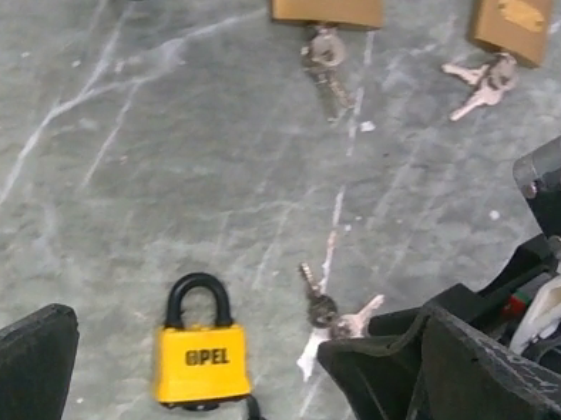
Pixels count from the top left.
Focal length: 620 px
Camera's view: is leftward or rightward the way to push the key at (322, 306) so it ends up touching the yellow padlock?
leftward

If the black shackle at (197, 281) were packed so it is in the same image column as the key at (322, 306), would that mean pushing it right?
yes

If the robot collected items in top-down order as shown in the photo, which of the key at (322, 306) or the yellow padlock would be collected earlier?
the key

